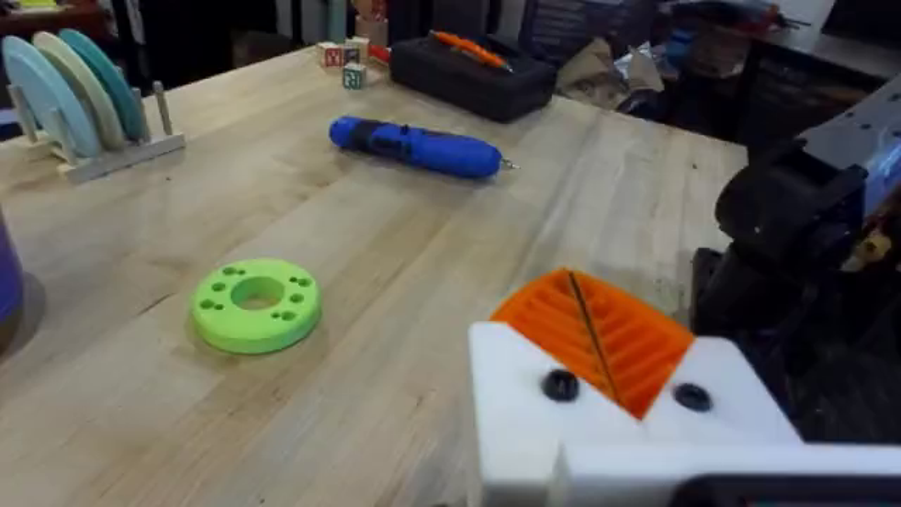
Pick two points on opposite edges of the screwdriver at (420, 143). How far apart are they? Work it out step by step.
Real size ≈ 4.5 cm
Edge pixels: (417, 168), (423, 129)
Size in pixels = sqrt((423 - 417)^2 + (168 - 129)^2) = 39 px
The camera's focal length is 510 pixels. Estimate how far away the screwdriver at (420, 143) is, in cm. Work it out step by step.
Depth = focal length * real size / size in pixels = 510 * 4.5 / 39 = 58.8 cm
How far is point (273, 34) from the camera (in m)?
2.47
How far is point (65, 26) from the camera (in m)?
1.26
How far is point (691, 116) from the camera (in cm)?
175.5
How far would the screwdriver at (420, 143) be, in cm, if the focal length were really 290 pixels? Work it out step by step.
Depth = focal length * real size / size in pixels = 290 * 4.5 / 39 = 33.5 cm
